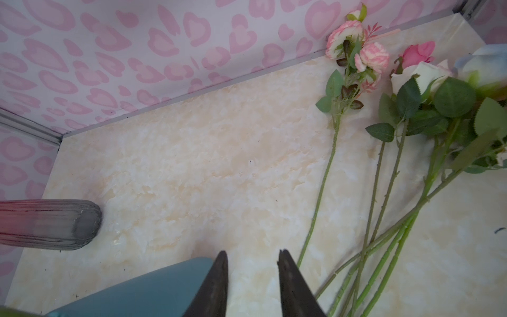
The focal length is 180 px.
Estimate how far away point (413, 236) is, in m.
0.258
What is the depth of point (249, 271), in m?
0.302
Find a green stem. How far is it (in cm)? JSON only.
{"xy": [338, 117], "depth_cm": 33.8}
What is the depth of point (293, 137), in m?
0.365
